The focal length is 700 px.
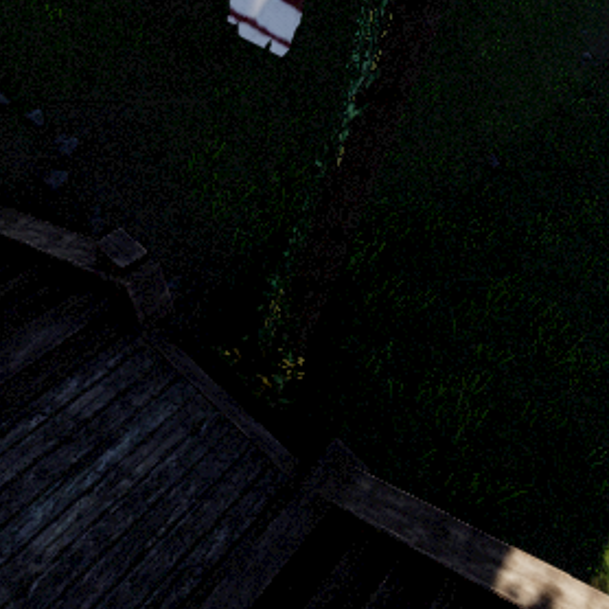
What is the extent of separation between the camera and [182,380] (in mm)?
6777

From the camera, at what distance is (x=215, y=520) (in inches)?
244

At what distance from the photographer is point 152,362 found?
6.81m

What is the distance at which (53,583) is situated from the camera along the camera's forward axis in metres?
5.75

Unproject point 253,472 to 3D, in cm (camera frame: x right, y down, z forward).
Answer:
(-40, 133, 646)

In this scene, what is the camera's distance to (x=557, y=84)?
48.6 feet

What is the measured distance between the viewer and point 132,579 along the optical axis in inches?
231

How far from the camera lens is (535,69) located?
48.2 feet

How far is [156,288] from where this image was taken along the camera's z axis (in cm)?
679

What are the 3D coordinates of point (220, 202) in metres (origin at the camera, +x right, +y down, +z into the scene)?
(-1.16, -1.52, 9.93)

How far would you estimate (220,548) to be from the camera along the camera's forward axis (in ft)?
20.0

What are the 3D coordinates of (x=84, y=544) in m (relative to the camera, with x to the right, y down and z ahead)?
(-1.61, 1.69, 5.92)
